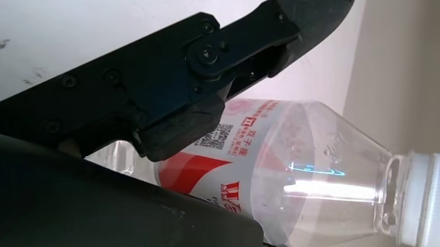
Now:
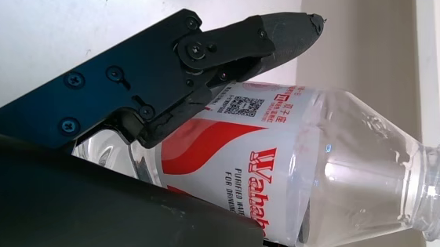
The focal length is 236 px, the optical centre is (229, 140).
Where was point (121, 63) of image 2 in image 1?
on the gripper
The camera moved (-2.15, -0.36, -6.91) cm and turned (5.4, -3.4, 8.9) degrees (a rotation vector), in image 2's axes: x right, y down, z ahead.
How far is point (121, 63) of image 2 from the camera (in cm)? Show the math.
In image 1: it moves with the camera, so can't triangulate
Depth by eye ≈ 6.5 cm
